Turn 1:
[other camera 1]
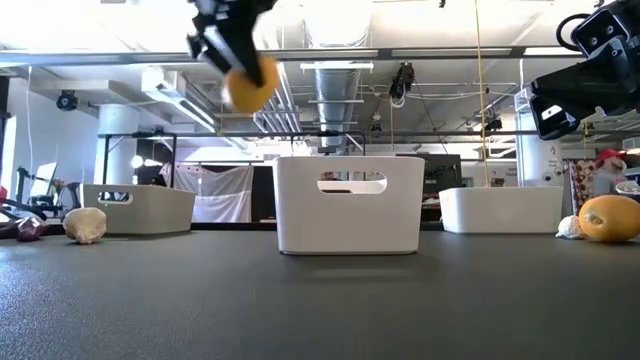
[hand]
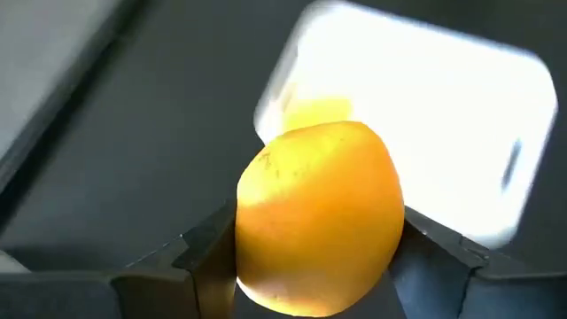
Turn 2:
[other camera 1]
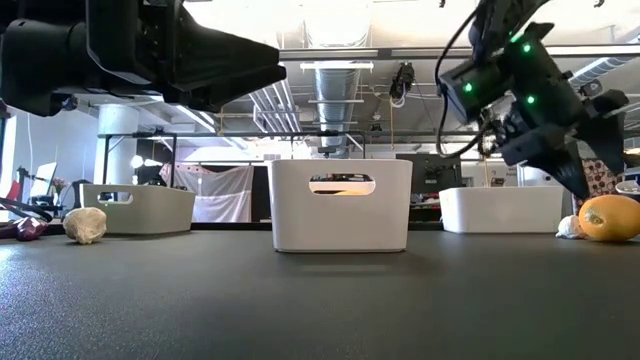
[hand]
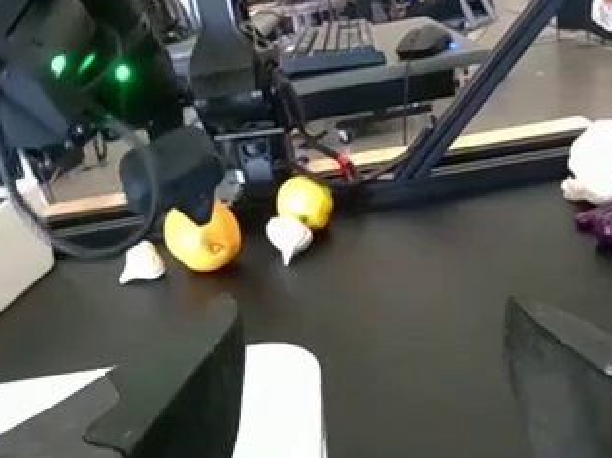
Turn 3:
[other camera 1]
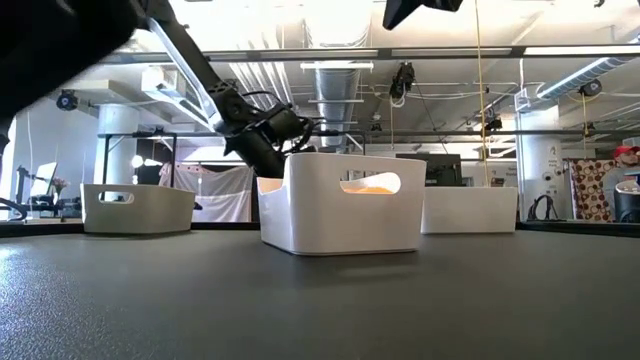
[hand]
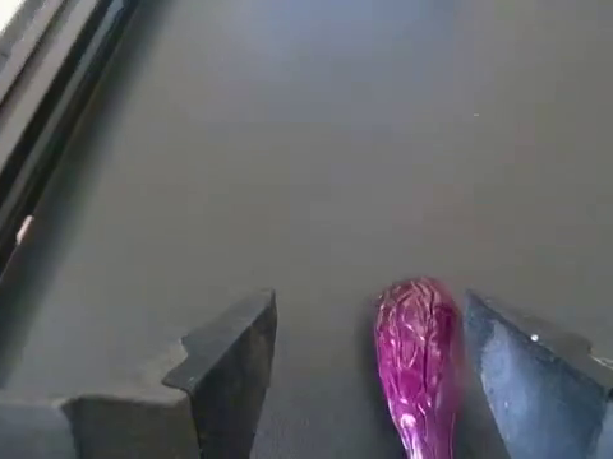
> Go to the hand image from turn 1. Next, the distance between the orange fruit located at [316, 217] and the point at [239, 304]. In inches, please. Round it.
10 in
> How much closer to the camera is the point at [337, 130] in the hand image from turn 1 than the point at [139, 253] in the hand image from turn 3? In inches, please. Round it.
2 in
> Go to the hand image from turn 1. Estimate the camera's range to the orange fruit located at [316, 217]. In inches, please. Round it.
3 in
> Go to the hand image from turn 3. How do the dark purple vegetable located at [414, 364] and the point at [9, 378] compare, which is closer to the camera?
The dark purple vegetable located at [414, 364]
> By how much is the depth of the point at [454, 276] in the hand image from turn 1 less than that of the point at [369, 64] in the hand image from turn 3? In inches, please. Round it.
4 in
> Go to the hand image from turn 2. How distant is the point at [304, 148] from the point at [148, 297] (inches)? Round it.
12 in
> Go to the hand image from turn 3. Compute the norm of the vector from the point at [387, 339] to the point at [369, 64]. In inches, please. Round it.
4 in
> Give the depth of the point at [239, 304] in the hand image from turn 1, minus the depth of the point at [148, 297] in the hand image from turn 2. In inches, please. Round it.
-9 in
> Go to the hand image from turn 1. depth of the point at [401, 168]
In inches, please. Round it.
11 in
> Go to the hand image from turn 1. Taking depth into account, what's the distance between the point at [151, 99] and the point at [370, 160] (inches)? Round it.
13 in
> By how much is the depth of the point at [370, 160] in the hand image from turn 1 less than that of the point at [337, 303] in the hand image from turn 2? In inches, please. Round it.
14 in
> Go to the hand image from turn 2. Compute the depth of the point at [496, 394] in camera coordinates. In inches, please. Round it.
13 in
